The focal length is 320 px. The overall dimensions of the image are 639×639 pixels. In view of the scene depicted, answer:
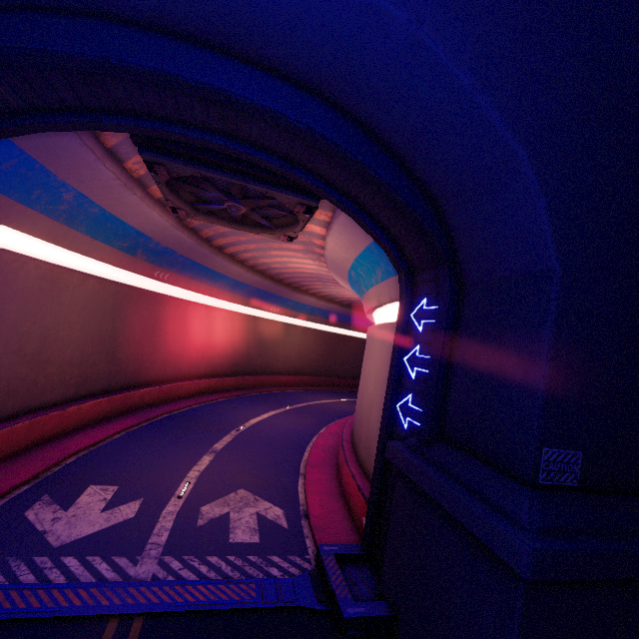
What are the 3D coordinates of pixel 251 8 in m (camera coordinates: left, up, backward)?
(1.21, 5.51, -5.66)

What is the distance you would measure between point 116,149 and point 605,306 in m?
14.1

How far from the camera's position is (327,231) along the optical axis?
13.8 m

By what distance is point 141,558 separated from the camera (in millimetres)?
8523

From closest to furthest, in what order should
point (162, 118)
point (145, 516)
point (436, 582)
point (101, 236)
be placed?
point (436, 582)
point (162, 118)
point (145, 516)
point (101, 236)

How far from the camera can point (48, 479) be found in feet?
37.3

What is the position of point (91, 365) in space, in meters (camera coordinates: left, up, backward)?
(12.05, -2.45, -16.88)

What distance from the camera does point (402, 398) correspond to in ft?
31.7

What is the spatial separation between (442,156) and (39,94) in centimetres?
908

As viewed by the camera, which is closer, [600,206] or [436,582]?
[600,206]

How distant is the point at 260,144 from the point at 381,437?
934cm

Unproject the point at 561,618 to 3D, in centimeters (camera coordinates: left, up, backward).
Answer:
(-381, -470, -502)

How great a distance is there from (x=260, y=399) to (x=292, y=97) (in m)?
26.4

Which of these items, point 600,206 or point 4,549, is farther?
point 4,549

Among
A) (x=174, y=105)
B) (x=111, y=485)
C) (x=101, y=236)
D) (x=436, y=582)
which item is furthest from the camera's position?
(x=101, y=236)

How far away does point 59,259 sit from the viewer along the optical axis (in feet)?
46.3

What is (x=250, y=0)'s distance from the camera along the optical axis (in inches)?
218

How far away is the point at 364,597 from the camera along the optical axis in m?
8.24

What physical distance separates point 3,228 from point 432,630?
16923 millimetres

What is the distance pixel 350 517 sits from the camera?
12039 mm

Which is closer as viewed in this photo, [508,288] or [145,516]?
[508,288]

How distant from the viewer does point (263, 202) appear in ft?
38.2

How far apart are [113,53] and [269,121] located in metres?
3.13
